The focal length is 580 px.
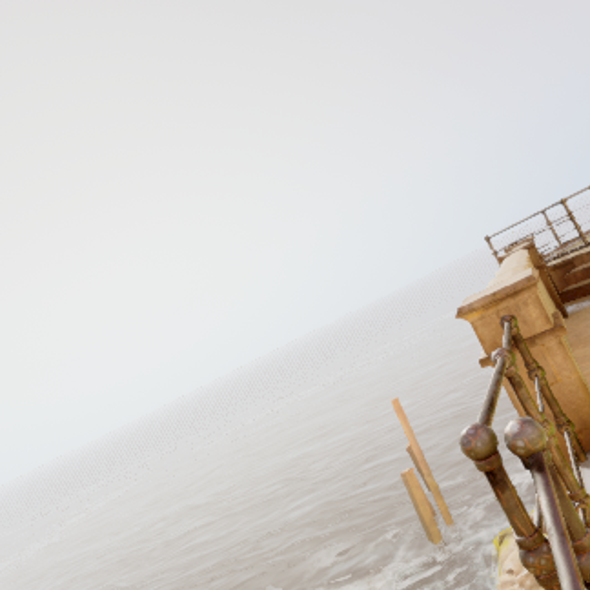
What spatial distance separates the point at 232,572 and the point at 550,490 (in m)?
33.4

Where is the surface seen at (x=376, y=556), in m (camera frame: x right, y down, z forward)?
(3.43, 11.08, 24.62)

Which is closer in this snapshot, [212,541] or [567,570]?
[567,570]

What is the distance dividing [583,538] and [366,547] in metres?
26.8

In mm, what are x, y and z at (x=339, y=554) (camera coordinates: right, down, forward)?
(2042, 11913, 26652)

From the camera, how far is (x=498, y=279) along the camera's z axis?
501cm

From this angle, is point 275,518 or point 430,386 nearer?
point 275,518

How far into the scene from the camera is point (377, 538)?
26372 mm

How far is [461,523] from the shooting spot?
23.7 meters

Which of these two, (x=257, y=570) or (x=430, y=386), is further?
(x=430, y=386)

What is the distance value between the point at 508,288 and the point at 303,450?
5232 cm

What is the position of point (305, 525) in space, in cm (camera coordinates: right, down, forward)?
(56, 1310, 3301)

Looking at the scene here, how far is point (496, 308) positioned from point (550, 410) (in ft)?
2.32

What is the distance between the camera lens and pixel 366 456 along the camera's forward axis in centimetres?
4114

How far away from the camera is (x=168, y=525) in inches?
1996

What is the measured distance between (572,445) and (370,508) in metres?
29.2

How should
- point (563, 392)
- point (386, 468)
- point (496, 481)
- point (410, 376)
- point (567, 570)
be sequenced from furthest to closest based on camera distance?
point (410, 376), point (386, 468), point (563, 392), point (496, 481), point (567, 570)

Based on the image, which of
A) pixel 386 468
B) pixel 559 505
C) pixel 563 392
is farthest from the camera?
pixel 386 468

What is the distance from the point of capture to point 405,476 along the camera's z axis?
21.2 metres

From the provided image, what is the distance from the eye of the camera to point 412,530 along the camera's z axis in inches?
998

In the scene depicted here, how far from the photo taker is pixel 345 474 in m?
39.3

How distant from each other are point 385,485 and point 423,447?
486 cm

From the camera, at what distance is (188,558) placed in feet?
124
